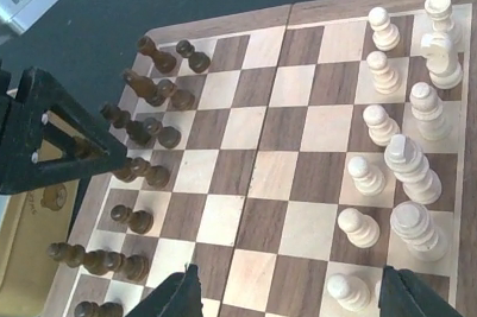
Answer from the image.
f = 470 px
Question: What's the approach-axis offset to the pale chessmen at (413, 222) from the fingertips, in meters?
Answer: 0.078m in the pointing direction.

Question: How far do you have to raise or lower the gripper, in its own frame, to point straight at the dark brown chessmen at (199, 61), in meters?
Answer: Go 0.029m down.

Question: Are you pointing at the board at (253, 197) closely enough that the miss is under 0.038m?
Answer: no

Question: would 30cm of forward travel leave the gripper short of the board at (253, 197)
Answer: no

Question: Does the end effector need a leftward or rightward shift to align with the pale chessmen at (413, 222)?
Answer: Should be right.

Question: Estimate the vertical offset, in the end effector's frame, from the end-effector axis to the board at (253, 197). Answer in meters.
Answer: Move the gripper 0.083m down.

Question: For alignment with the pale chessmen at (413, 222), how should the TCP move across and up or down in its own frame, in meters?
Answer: Shift 0.049m right and 0.039m down.

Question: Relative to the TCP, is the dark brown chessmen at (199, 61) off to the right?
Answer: no

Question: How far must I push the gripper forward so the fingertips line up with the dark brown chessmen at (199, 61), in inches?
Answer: Still 10.1in.

